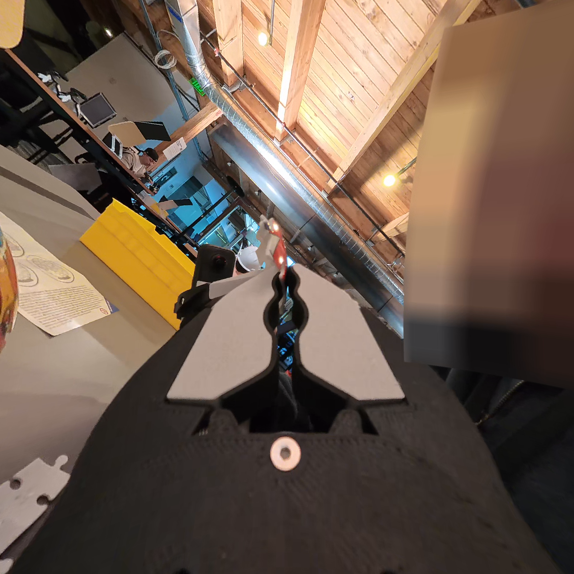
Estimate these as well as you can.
Operator: Tell me which of the instruction sheet at (59, 292) and the yellow bin at (140, 254) is more distant from the lens. Answer in JSON.
Robot: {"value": "yellow bin"}
Operator: Depth of point (105, 22) from the viewer, in m? Answer in JSON.
Robot: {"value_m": 4.86}
Operator: depth of point (89, 108)
Answer in m. Answer in JSON.
Robot: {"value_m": 2.50}
Operator: Guess how far point (336, 252) is from the lens. Answer in m. Answer in JSON.
Robot: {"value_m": 4.51}
Operator: In terms of distance from the camera, by what margin does point (205, 55) exceed point (165, 331), in m? Answer in JSON.
Robot: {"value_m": 3.35}
Operator: Find which of point (257, 18) and point (87, 1) lies farther from the camera. Answer in JSON.
Robot: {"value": "point (87, 1)"}
Operator: What is the direct line distance between the instruction sheet at (59, 292) and point (205, 55), in m? Answer in JSON.
Robot: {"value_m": 5.17}
